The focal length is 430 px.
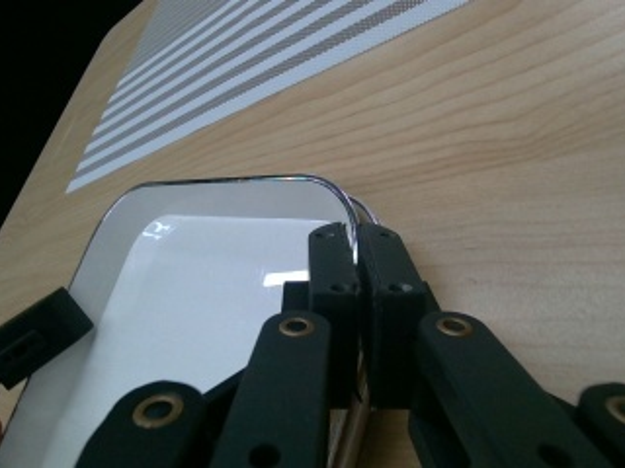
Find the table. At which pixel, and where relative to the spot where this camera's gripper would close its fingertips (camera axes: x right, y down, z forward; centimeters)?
[567, 195], offset (6.1, -1.7, 0.4)

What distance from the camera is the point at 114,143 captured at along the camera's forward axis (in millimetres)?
391

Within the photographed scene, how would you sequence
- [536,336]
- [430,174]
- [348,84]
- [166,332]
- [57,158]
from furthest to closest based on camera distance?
[57,158]
[348,84]
[166,332]
[430,174]
[536,336]

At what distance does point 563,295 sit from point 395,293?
58mm

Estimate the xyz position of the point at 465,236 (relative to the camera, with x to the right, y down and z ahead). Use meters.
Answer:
(0.047, 0.001, 0.130)

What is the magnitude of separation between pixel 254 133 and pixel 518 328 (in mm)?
174

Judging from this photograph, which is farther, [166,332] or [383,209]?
[166,332]

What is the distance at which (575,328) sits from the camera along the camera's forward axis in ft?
0.333

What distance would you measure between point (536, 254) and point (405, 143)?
0.068 meters

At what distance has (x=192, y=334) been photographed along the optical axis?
174mm

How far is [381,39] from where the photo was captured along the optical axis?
0.201 meters

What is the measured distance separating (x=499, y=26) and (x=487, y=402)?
0.504 feet

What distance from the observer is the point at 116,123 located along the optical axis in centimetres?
41.2

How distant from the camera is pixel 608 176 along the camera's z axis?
11.2 centimetres

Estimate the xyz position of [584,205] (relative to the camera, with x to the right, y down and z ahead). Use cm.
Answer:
(7.3, -0.8, 11.2)

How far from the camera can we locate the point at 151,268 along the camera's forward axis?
202 mm

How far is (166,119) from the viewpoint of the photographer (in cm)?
33.2

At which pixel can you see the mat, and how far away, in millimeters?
[225,67], 305 millimeters
